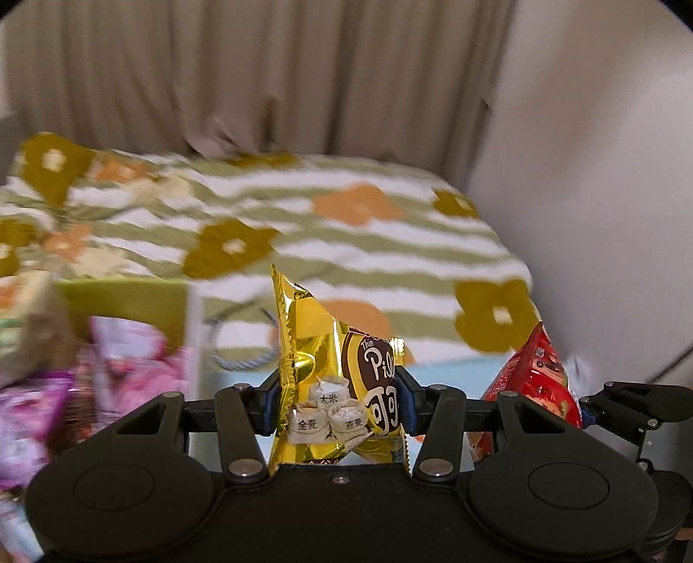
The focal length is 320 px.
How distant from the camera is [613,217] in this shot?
0.621 meters

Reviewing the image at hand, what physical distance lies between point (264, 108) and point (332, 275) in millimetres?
730

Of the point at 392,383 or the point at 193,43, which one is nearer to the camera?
the point at 392,383

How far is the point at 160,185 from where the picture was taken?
2.736 feet

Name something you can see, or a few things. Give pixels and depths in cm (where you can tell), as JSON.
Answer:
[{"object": "green box", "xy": [130, 303], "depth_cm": 27.1}, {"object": "green-striped floral blanket", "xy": [347, 243], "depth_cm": 81.2}, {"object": "red bag", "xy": [537, 381]}, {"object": "gold foil snack bag", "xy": [329, 347], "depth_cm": 12.6}, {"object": "beige curtain", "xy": [260, 87], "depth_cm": 94.2}]

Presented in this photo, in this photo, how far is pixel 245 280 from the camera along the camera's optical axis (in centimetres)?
66.7

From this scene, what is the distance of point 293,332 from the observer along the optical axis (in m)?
0.126

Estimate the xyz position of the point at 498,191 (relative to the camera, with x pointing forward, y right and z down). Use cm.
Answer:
(112.5, 62.5, -44.1)

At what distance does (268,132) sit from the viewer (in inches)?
43.41

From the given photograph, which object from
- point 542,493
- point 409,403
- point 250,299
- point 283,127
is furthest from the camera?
point 283,127

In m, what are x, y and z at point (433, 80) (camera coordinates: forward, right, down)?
(1.024, 0.365, -0.882)

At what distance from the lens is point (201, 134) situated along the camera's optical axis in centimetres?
98.7

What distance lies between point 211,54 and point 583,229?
1332 millimetres

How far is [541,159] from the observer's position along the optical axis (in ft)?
2.848

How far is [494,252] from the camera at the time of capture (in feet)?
2.886

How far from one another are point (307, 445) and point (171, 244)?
2.560 ft

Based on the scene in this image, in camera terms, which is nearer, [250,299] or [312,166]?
[250,299]

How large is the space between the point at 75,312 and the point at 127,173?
86.0 cm
